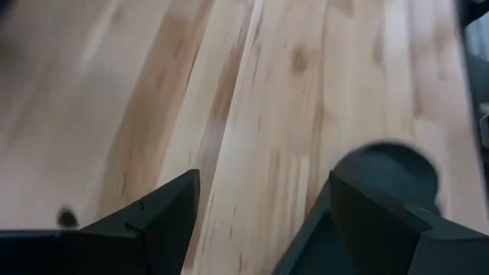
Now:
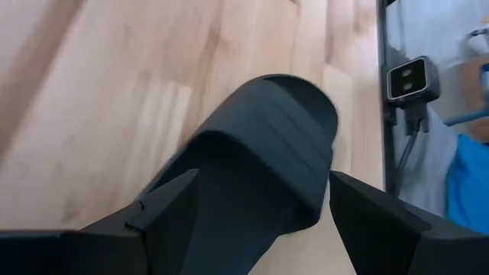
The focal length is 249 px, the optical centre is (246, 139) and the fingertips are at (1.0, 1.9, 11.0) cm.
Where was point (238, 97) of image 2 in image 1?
[344, 168]
